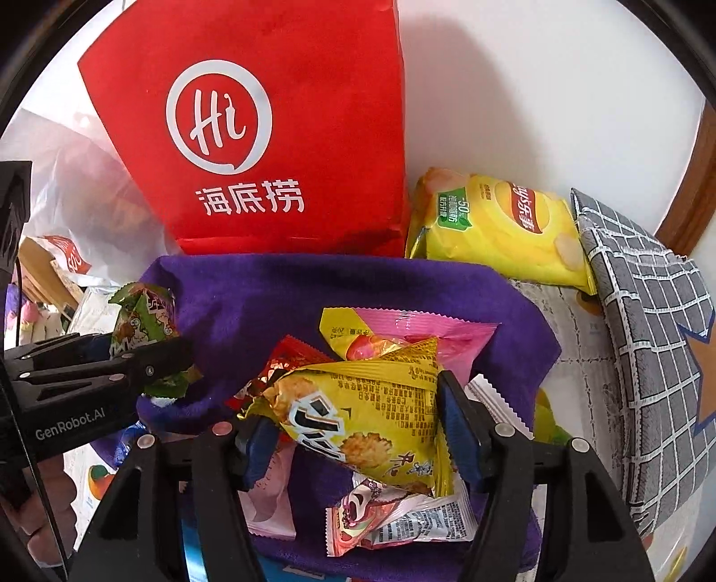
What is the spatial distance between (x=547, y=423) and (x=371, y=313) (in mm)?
150

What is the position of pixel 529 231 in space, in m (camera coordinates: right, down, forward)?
(0.144, -0.064, 0.202)

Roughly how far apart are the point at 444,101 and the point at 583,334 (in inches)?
9.85

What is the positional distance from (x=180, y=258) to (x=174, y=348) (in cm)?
15.4

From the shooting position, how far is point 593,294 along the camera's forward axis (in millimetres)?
195

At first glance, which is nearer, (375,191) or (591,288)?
(375,191)

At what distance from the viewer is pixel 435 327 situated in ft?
0.475

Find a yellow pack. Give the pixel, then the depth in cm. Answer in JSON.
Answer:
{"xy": [363, 421], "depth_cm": 8.9}

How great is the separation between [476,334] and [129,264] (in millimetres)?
343

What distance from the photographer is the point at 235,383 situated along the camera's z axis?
19.1 cm

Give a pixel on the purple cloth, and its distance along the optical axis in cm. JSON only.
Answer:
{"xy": [269, 296], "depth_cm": 23.0}

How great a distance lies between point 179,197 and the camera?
0.180 m

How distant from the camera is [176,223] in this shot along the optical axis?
8.15 inches

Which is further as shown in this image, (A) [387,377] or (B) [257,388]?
(B) [257,388]

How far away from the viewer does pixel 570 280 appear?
7.72 inches

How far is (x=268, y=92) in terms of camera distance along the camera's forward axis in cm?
10.8

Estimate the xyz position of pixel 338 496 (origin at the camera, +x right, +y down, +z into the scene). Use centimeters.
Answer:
(-1.6, 12.0, 14.2)

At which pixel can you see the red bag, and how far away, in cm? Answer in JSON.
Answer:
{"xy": [269, 134], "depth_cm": 13.2}

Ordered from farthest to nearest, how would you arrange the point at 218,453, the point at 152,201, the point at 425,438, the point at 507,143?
1. the point at 507,143
2. the point at 152,201
3. the point at 425,438
4. the point at 218,453

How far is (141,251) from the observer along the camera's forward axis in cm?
22.8
